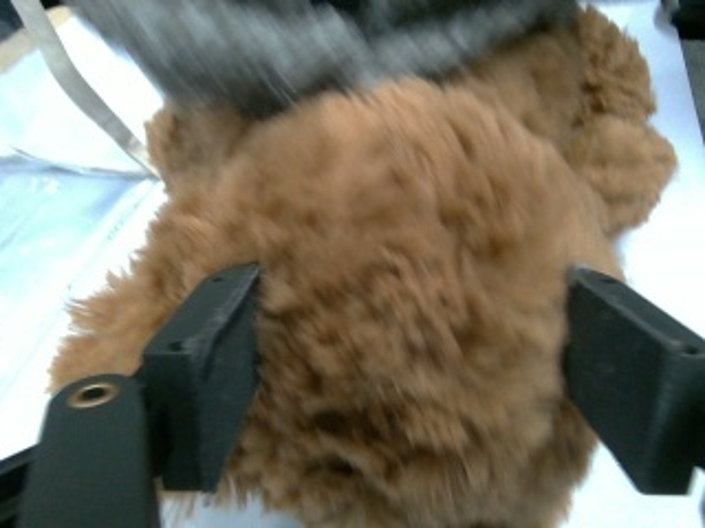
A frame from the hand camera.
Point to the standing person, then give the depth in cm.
no standing person in this image

Where in the image can you see the grey cloth?
(x=318, y=45)

